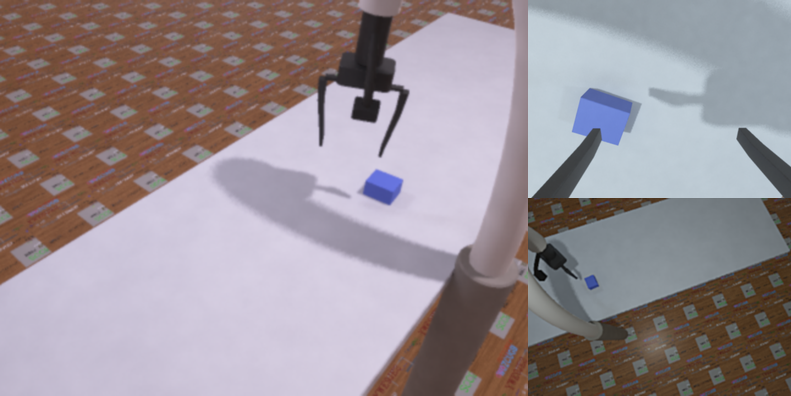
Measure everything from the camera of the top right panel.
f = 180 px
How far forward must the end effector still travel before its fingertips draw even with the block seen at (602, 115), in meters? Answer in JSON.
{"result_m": 0.069}
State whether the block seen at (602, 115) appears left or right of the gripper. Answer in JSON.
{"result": "left"}
